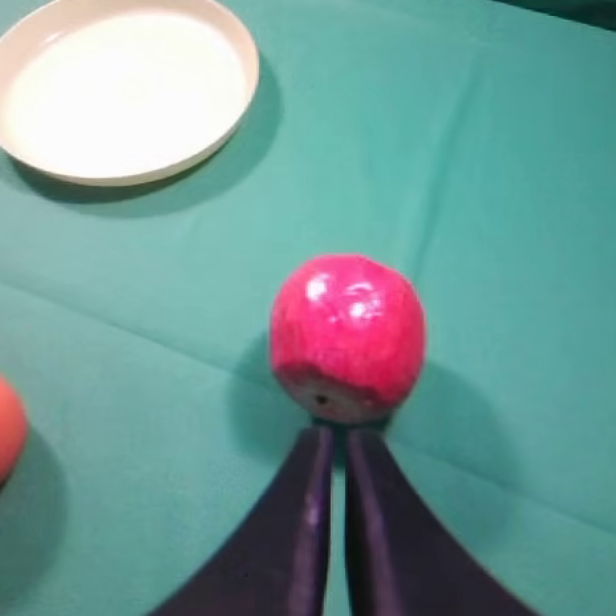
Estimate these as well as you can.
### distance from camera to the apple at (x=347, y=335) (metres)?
Around 0.281 metres.

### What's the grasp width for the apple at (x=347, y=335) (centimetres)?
Roughly 7.2 centimetres.

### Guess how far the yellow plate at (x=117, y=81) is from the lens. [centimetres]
I'd say 45.6 centimetres.

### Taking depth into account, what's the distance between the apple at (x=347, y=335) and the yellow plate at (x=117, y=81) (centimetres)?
~28.6 centimetres

